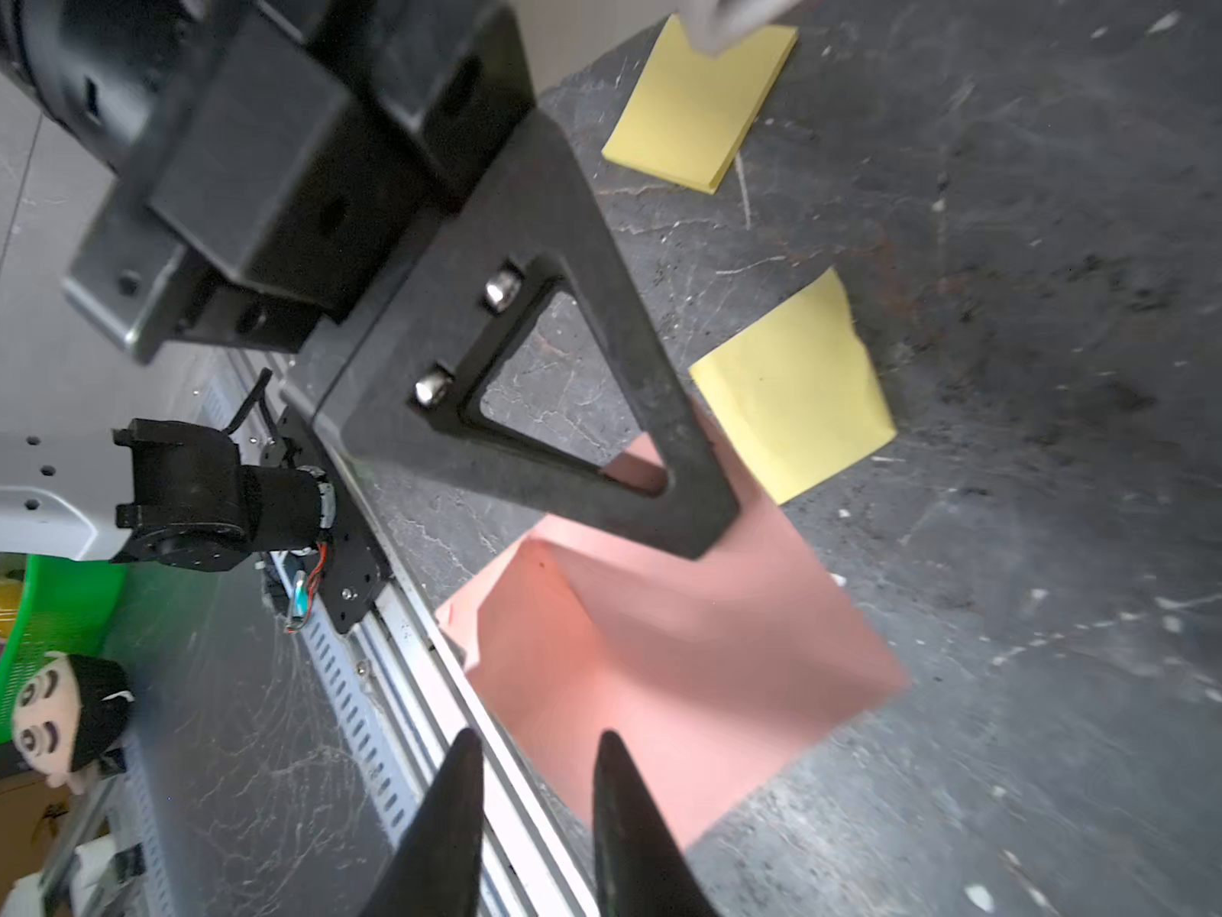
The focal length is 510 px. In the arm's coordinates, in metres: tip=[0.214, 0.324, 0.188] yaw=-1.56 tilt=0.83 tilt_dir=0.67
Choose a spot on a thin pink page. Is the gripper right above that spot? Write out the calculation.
Thin pink page: at (719, 657)
Going straight down, the gripper lands at: (604, 719)
Offset right in the picture ≈ 0.023 m
Offset up in the picture ≈ 0.014 m
Picture right, in the arm's axes = (cos(yaw), sin(yaw)) = (cos(-1.56), sin(-1.56)) = (0.011, -1.000)
Picture up, in the arm's axes = (-sin(yaw), cos(yaw)) = (1.000, 0.011)
Move = offset right × picture right + offset up × picture up = 0.023 × (0.011, -1.000) + 0.014 × (1.000, 0.011) = (0.014, -0.023) m
Goal = tip + move = (0.214, 0.324) + (0.014, -0.023) = (0.228, 0.301) m
Length of the move = √(0.014² + (-0.023)²) = 0.027 m
Lined up (within 0.02 m)? 0.027 ≥ 0.02, so no
